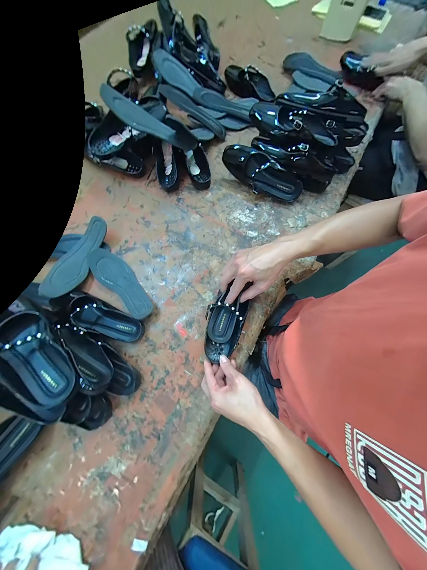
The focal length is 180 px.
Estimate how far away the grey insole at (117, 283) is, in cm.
44.2
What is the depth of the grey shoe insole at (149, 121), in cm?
44.7
